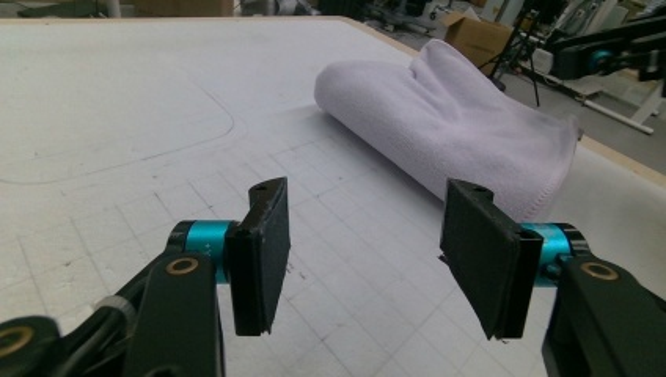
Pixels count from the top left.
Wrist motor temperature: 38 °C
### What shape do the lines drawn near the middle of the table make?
They cross to make a grid of squares or rectangles.

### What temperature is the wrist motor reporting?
38 °C

### which one closer to camera, the spot at pixel (256, 319) or the spot at pixel (421, 197)?
The spot at pixel (256, 319).

### What's the z-distance of the cloth seen at (456, 134) from the camera? In millimetres, please. Spell it out.
Two hundred forty-one millimetres.

### Distance of the spot at pixel (596, 303) from the lens? In millimetres, please. Spell it out.
Fifty-seven millimetres.

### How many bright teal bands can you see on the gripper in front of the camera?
Two

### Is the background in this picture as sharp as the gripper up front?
No, the background looks a bit softer and less detailed than the gripper.

